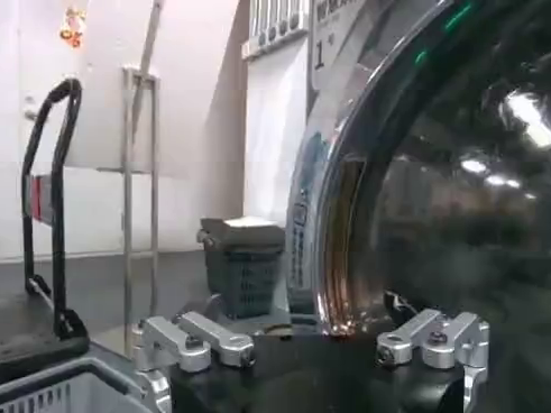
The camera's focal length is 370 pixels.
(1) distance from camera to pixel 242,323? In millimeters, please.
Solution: 1703 millimeters
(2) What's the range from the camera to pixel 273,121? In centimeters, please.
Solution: 189.7 centimeters
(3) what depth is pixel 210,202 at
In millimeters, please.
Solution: 3344 millimeters
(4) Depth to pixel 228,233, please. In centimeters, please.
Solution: 164.9 centimeters
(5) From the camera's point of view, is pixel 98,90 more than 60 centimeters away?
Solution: yep
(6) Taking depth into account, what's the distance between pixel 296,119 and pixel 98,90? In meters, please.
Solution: 0.859 meters
